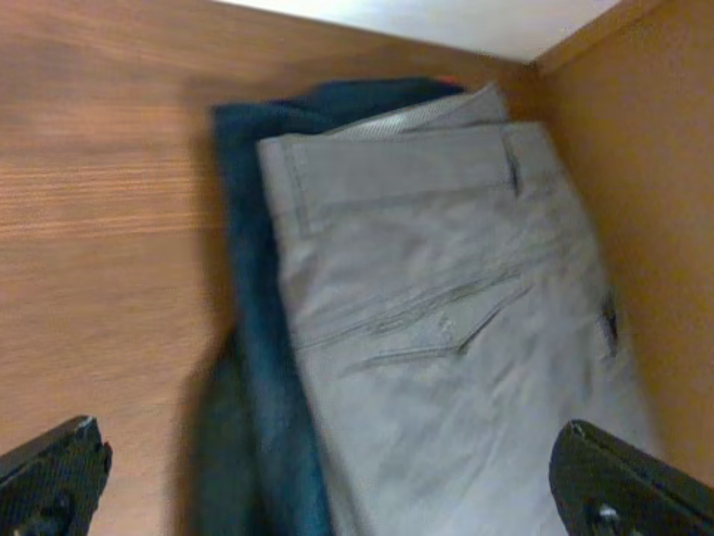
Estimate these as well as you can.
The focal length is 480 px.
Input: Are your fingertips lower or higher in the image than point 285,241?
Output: Lower
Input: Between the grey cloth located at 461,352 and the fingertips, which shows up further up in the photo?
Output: The grey cloth located at 461,352
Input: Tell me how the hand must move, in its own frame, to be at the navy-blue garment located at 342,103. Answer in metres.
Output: Right 0.008 m, up 0.039 m, forward 0.238 m
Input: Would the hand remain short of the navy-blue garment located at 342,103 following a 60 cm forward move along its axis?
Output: Nope
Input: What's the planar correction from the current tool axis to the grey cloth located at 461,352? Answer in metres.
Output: Right 0.077 m, down 0.090 m
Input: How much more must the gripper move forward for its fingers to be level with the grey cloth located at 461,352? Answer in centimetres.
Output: Roughly 16.2 cm
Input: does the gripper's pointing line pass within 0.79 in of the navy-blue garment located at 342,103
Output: Nope
